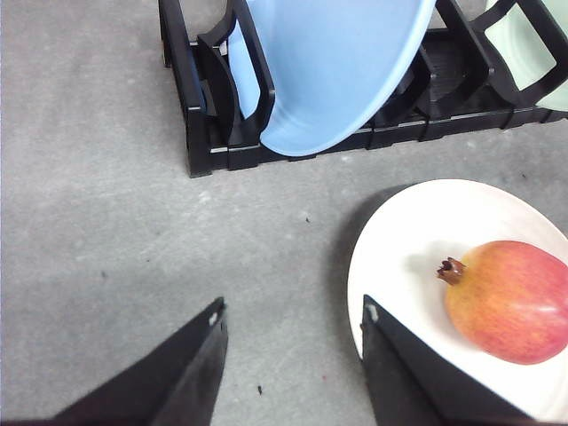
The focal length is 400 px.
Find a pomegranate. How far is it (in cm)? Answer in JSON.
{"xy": [508, 286], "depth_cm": 24.4}
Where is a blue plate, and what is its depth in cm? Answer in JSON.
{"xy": [340, 55], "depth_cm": 26.6}
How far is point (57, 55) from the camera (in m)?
0.326
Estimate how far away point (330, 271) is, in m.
0.302
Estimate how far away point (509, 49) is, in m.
0.403
